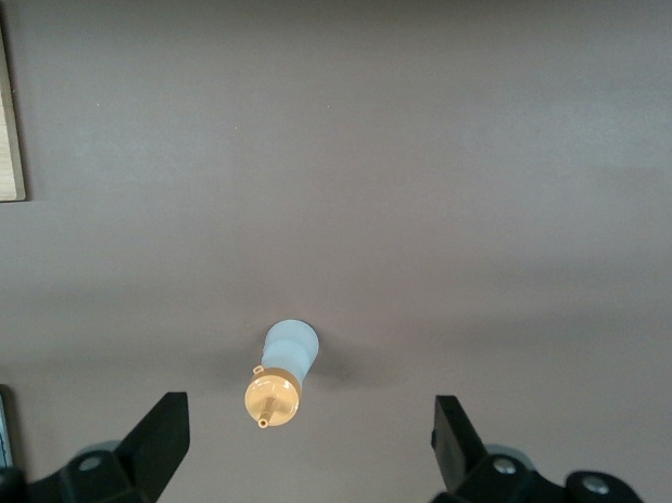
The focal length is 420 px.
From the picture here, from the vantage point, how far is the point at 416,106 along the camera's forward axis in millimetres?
514

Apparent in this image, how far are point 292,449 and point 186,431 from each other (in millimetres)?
478

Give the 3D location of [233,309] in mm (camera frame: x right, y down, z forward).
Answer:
(-134, 77, 555)

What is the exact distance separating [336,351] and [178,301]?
218 mm

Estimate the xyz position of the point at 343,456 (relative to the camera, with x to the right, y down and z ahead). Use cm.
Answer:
(1.1, 28.6, 58.0)

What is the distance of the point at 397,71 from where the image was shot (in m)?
0.508

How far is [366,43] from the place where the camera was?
0.505 meters

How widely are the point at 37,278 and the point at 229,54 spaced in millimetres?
386

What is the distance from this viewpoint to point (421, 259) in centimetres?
53.9

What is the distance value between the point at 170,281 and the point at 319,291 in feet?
0.642

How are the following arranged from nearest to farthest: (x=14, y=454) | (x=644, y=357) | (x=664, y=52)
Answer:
1. (x=664, y=52)
2. (x=644, y=357)
3. (x=14, y=454)

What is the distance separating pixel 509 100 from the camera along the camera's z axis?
1.670ft

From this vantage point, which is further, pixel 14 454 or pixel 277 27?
pixel 14 454

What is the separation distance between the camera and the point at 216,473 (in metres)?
0.589

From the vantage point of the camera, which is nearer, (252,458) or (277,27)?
(277,27)

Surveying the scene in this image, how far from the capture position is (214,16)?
0.506 m

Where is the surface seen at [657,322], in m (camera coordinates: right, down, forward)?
(0.423, 0.094, 0.541)

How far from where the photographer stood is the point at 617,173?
517 mm

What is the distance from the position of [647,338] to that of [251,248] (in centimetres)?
53.5

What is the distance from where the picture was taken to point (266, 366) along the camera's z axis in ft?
1.425

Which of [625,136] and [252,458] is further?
[252,458]

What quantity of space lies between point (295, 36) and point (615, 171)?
0.430 meters

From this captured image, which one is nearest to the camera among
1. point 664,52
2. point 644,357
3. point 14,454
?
point 664,52
